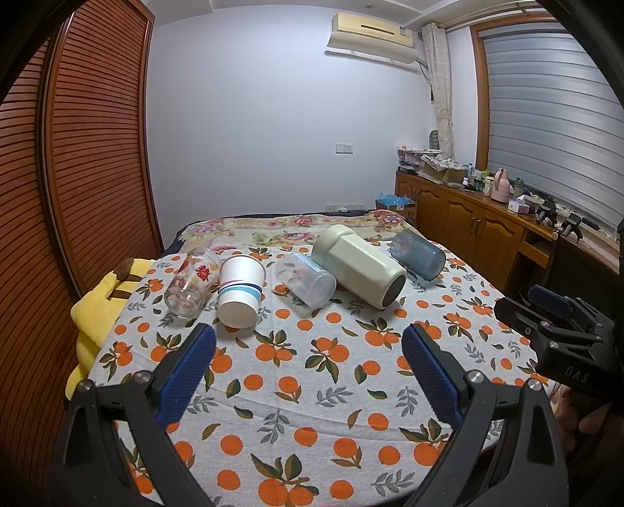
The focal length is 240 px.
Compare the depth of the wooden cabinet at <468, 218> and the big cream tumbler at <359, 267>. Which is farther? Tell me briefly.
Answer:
The more distant is the wooden cabinet.
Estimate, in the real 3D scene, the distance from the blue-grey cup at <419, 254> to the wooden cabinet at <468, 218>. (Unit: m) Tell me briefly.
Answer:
Close to 1.390 meters.
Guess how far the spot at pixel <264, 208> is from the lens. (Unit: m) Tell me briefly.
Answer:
2.251 meters from the camera.
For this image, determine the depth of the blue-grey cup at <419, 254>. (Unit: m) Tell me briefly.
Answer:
Close to 0.401 meters.
